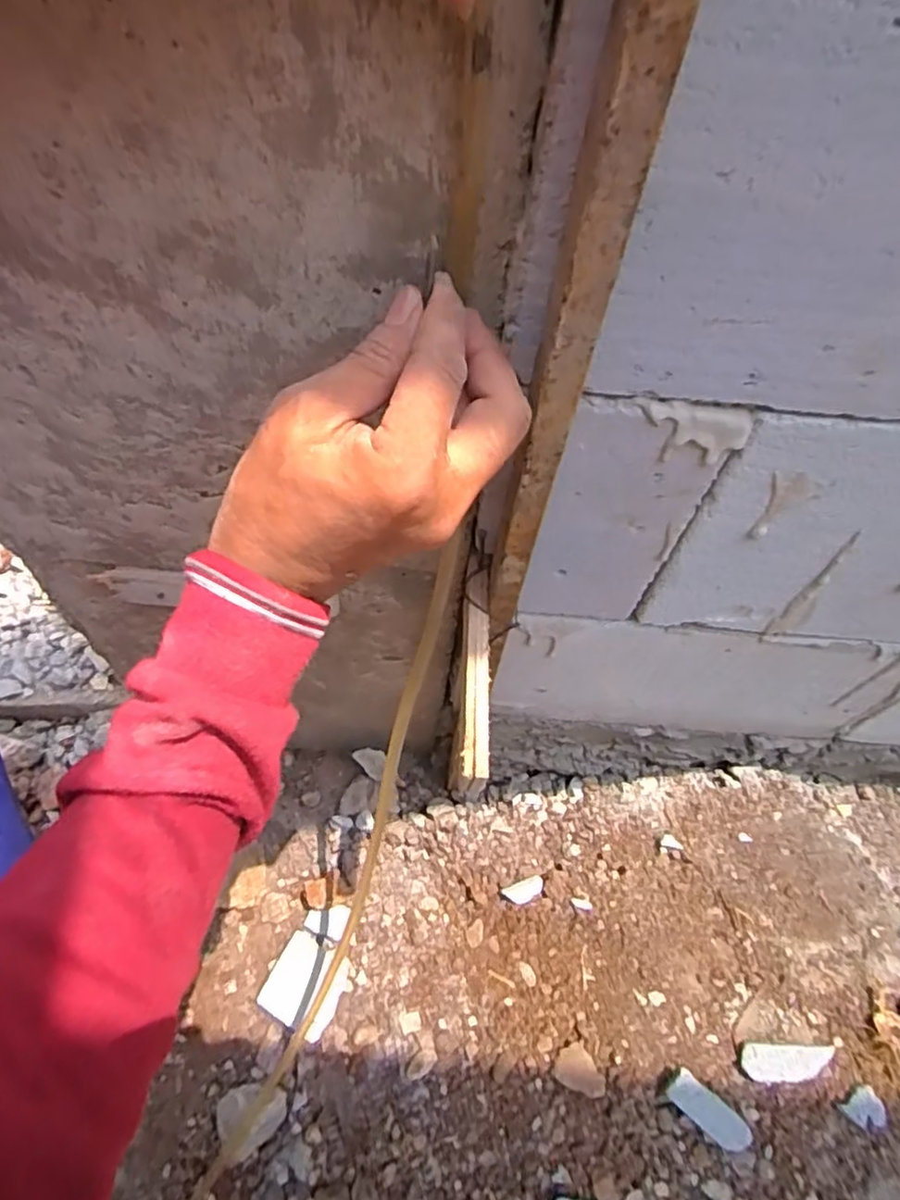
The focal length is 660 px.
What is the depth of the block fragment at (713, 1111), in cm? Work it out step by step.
Edges: (671, 1079), (747, 1149)
Actual span ≈ 8.4 cm
Span in pixels = √((747 - 671)² + (1149 - 1079)²) = 103 px
Depth = focal length × actual span / span in pixels = 660 × 8.4 / 103 = 53.8 cm
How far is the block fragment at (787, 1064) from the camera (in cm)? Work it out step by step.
Edges: (740, 1057), (831, 1061)
Actual span ≈ 7.5 cm
Span in pixels = √((831 - 740)² + (1061 - 1057)²) = 91 px
Depth = focal length × actual span / span in pixels = 660 × 7.5 / 91 = 54.4 cm
